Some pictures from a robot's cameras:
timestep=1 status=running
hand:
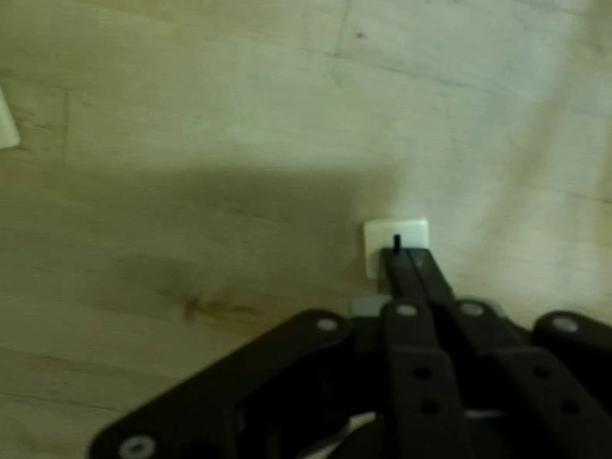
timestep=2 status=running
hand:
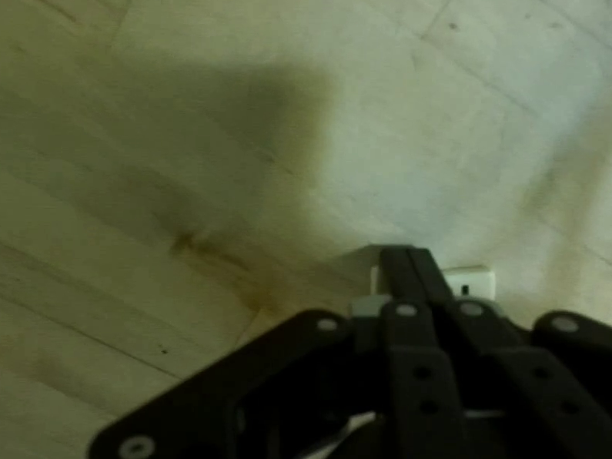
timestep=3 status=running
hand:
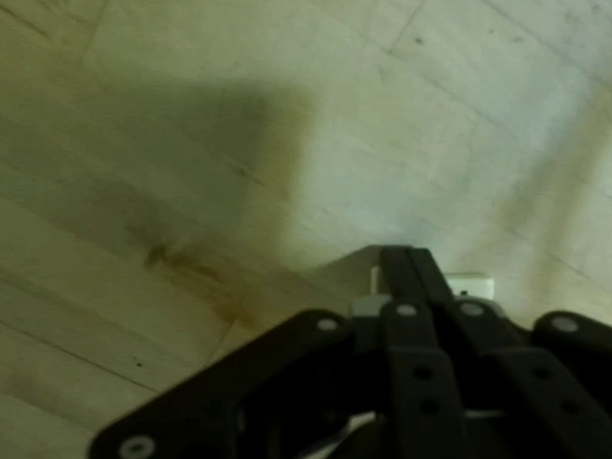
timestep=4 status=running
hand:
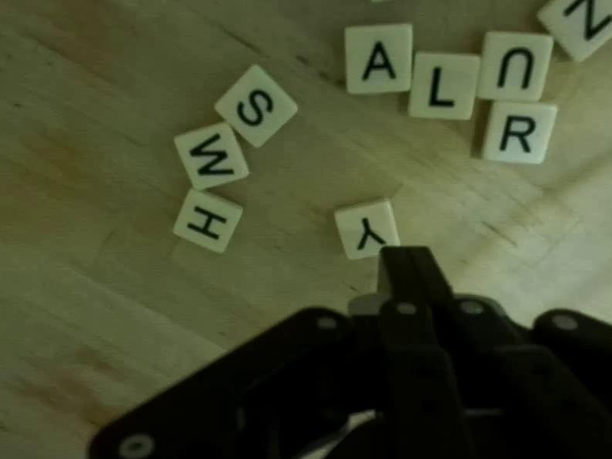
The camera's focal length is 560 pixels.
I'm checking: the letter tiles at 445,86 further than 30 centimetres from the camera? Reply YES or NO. NO.
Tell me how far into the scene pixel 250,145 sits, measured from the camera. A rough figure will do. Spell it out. Eighteen centimetres.
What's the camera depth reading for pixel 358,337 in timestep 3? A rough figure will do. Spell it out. Thirteen centimetres.
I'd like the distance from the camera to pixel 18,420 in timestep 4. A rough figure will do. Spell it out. Twenty-four centimetres.
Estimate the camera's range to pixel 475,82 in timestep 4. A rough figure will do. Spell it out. Sixteen centimetres.
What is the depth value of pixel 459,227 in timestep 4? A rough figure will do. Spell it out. Nineteen centimetres.
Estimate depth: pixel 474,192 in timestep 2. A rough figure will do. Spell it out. Sixteen centimetres.
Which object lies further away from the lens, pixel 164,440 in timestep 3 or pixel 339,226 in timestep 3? Pixel 339,226 in timestep 3.
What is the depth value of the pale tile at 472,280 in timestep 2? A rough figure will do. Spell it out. Seventeen centimetres.
